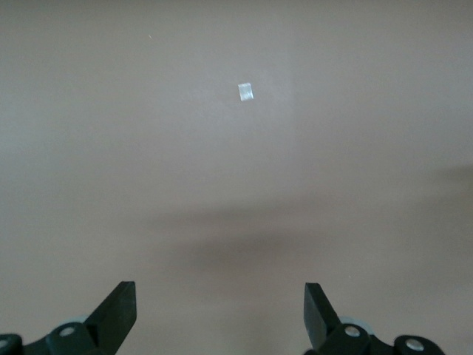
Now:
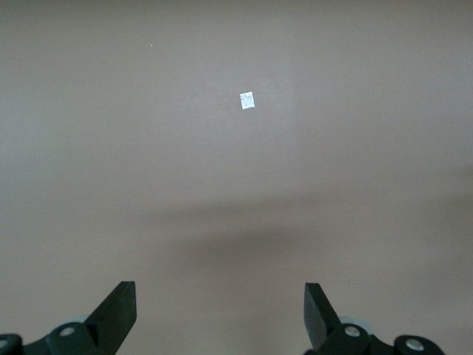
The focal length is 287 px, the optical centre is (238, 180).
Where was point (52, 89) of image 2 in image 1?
[51, 80]
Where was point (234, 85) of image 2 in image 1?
[233, 76]
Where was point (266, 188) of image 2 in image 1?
[264, 179]
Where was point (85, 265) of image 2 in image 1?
[84, 256]
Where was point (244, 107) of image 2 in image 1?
[242, 98]
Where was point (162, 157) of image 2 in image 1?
[161, 148]
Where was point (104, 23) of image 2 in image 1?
[103, 14]
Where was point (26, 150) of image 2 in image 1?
[26, 141]
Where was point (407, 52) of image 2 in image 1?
[405, 43]
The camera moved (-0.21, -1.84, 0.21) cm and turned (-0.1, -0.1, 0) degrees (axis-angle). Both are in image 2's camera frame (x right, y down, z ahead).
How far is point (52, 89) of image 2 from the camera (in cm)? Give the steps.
In image 1: (51, 80)
Lens distortion: small
Without the rotation = (51, 80) rotated by (0.1, 0.1, 0) degrees = (52, 80)
Disparity in y = 80 - 89 = -9 px, too small to triangulate
Depth by eye ≈ 55.3 cm
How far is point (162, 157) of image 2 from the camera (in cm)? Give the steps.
In image 1: (161, 148)
Lens distortion: small
Without the rotation = (161, 148) rotated by (0.1, 0.1, 0) degrees = (162, 148)
Disparity in y = 148 - 157 = -9 px, too small to triangulate
Depth by eye ≈ 56.9 cm
